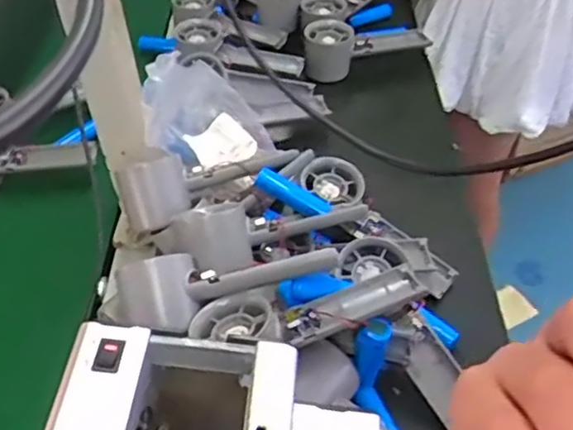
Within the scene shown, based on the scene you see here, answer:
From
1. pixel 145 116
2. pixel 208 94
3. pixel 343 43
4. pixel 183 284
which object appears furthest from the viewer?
pixel 343 43

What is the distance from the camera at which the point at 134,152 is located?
0.562m

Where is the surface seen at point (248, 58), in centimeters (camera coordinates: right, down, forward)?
(-4.6, -18.9, 77.7)

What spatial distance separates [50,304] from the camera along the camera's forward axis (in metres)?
0.748

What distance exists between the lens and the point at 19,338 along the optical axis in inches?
29.43

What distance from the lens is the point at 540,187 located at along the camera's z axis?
1833 millimetres

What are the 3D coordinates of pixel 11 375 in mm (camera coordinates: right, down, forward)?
(-328, 192, 753)

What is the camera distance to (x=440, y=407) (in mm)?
491

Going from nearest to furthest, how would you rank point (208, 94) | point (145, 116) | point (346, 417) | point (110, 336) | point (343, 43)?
point (110, 336), point (346, 417), point (145, 116), point (208, 94), point (343, 43)

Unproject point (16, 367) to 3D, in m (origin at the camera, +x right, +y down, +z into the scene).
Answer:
(-0.323, 0.183, 0.754)

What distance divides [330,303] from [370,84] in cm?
42.1

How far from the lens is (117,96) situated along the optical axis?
0.528 meters

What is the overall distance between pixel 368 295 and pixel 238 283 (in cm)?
9.2

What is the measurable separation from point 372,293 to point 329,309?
0.110 ft

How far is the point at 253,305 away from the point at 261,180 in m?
0.138

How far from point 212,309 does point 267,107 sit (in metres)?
0.333

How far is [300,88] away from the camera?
29.38 inches

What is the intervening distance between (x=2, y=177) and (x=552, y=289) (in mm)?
1295

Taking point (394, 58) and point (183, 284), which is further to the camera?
point (394, 58)

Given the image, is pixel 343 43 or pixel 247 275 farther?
pixel 343 43

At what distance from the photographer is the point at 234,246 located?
497 millimetres

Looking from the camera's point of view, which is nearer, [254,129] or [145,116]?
[145,116]

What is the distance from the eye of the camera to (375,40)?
2.646 feet
